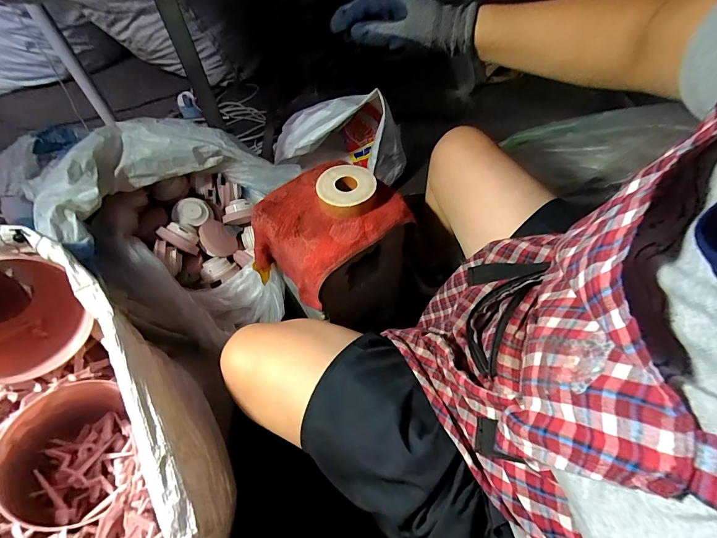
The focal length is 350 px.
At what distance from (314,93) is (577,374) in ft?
5.01

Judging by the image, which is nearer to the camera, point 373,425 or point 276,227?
point 373,425

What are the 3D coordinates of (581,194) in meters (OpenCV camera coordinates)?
(0.475, -0.159, 0.756)

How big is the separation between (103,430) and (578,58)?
2.412 ft

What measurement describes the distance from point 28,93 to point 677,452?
255.0 cm

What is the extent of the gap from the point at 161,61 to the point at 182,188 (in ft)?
4.35

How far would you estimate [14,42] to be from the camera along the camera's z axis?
165.8 cm

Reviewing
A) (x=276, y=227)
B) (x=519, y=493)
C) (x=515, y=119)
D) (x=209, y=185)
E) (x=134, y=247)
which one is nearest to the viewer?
(x=519, y=493)

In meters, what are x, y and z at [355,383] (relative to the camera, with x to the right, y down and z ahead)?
(-0.003, 0.128, 0.397)

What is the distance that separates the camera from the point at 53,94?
1.76 meters

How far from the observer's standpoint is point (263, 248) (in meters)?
0.64

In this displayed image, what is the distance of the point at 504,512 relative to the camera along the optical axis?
31.4cm

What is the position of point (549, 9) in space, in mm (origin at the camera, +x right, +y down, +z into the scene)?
(206, -280, 382)

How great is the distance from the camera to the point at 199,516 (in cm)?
31.6

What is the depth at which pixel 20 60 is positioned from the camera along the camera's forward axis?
68.67 inches

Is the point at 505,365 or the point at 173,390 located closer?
the point at 505,365

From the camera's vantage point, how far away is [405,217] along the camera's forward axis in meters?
0.59

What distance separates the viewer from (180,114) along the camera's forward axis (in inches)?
62.67

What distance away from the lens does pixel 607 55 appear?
37.2 centimetres

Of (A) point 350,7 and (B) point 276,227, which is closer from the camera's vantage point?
(A) point 350,7

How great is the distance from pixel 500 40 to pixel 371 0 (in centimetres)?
15.9

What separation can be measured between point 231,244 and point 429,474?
0.62 meters

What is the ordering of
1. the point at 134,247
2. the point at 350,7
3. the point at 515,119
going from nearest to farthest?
the point at 350,7, the point at 134,247, the point at 515,119
